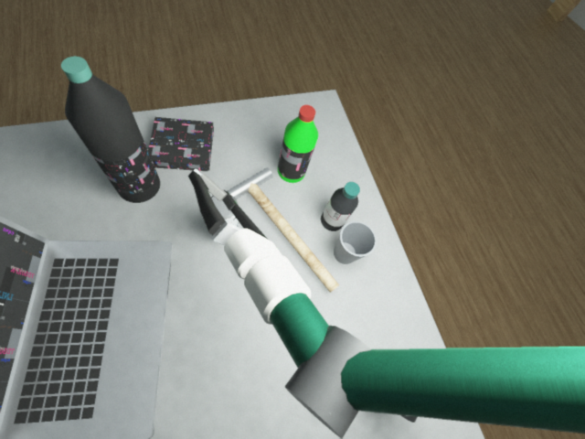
How much farther into the scene does the cup at (355,241) lie than the spot at (160,422)? Report lengths in centimeters.
16.0
Distance of the box at (181,144) relative to the cup at (355,241)? Report lengths in centimeters.
43.5
Where along the depth axis is the bottle at (298,145), counting from the camera? Report lengths in centimeters.
64.2
Could you tell me how far apart the bottle at (298,145) and the hammer at (282,224) really are? Report lengths in centimeters.
16.5
As seen in the photo, which lies farther from the camera: the hammer at (282,224) or the spot at (26,82)?
spot at (26,82)
